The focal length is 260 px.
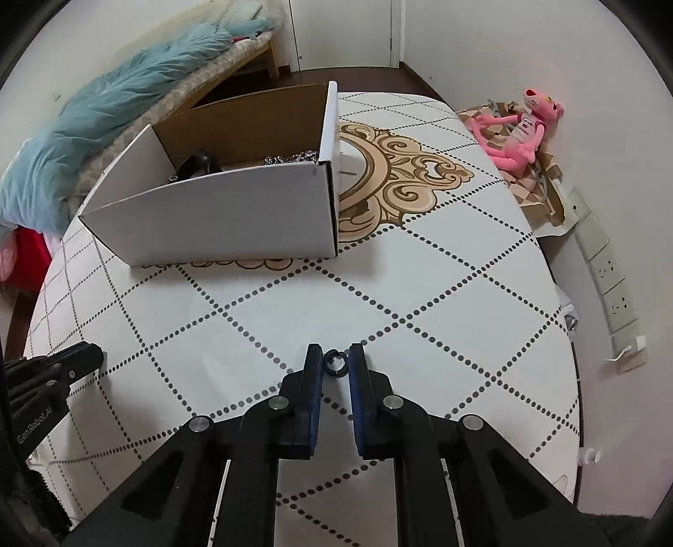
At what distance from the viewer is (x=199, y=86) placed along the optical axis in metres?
0.628

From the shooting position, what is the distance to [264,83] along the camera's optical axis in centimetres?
155.6

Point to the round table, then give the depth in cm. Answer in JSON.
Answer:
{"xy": [442, 294], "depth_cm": 14.3}

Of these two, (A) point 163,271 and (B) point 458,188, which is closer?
(A) point 163,271

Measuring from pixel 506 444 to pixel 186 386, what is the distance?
0.154 meters

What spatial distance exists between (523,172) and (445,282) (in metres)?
0.669

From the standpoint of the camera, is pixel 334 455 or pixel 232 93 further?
pixel 232 93

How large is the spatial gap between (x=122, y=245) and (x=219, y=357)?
0.381ft

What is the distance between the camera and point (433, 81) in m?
1.131

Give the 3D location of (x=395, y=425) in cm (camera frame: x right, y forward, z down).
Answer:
(1.9, 7.1, 4.3)

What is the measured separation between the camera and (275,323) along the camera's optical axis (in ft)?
0.464

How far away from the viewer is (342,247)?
163 millimetres

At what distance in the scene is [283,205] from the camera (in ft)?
0.389

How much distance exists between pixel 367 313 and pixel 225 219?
0.304ft

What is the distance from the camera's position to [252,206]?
0.391 ft

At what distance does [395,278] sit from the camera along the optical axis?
0.493 ft

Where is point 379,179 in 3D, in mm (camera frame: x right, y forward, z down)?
(36, 193, -85)

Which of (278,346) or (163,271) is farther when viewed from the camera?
(163,271)

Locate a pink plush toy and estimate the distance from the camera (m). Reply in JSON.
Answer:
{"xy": [512, 130], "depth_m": 0.508}

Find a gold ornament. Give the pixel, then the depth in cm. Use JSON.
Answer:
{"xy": [403, 177], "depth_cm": 19.4}

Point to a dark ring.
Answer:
[335, 362]
